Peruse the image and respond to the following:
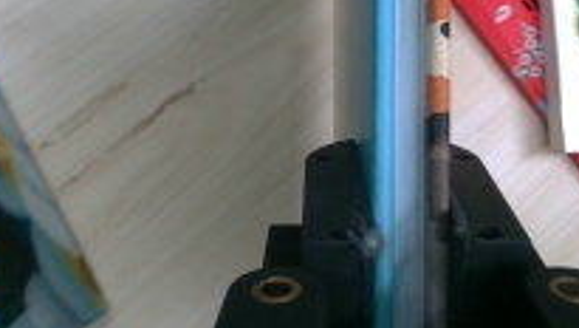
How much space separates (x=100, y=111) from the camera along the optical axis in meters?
0.346

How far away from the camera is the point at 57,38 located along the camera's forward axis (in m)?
0.344

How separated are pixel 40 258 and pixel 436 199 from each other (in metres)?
0.277

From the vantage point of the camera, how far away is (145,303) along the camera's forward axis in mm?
345

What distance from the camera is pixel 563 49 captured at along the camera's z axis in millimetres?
352

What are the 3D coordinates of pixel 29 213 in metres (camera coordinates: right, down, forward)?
(-0.131, 0.025, 0.322)

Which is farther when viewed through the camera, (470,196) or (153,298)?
(153,298)

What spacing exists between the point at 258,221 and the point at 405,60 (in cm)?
27.7

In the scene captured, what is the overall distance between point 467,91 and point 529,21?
2.27 inches

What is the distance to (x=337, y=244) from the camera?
0.260 ft

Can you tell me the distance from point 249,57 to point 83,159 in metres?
0.108

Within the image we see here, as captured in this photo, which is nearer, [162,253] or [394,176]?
[394,176]

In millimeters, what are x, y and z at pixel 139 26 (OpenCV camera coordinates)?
(-83, -77, 349)

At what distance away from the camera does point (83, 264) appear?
338 mm

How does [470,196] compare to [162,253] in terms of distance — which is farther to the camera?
[162,253]

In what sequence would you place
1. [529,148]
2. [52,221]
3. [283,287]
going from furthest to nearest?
[529,148], [52,221], [283,287]

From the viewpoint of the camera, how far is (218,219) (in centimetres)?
35.1

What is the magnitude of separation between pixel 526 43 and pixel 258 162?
17.8cm

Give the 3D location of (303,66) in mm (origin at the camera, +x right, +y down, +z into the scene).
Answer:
(9, -57, 358)

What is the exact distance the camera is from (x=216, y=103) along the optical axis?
0.353 meters

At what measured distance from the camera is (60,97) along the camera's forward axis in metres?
0.343

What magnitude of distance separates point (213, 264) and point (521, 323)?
11.37 inches

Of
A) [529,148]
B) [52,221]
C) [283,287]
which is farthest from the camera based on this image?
[529,148]
